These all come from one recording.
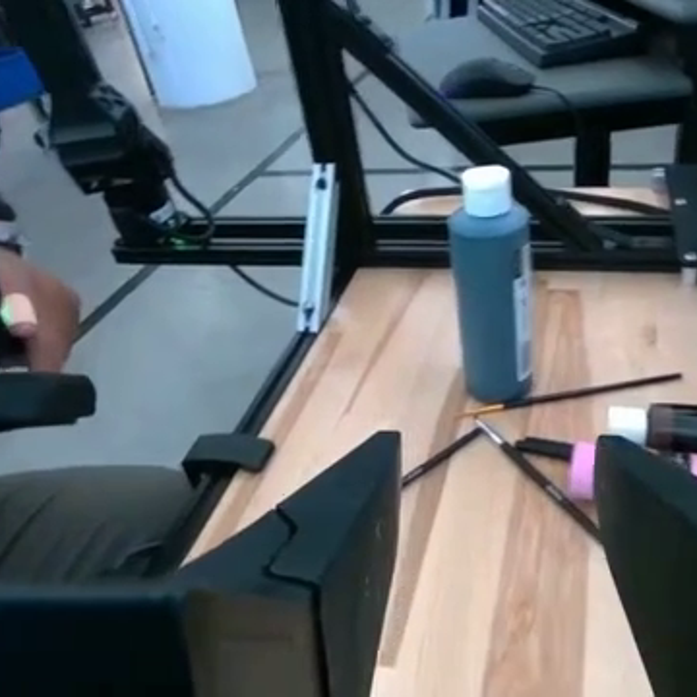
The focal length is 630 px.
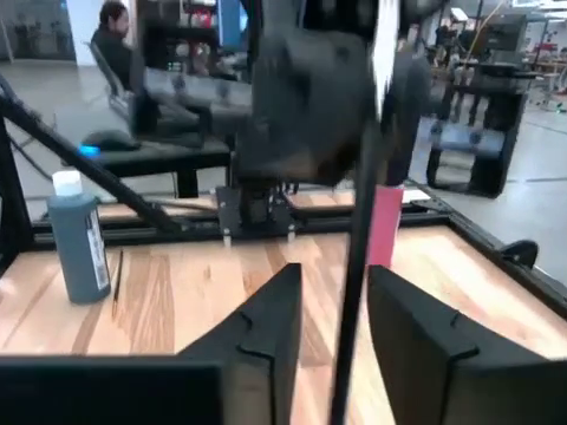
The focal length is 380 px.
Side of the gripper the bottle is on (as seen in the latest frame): left
